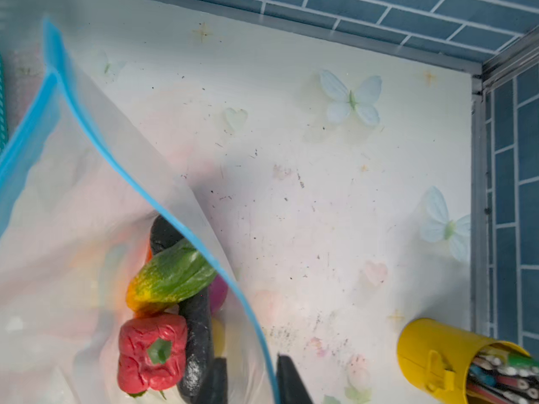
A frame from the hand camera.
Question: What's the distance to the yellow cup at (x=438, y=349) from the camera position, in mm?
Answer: Around 347 mm

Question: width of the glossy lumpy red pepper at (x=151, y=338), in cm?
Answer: Around 4.8 cm

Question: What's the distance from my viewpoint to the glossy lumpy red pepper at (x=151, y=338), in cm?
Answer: Around 22.0 cm

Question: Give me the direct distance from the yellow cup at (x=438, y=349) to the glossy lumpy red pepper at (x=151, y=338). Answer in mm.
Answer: Around 334 mm

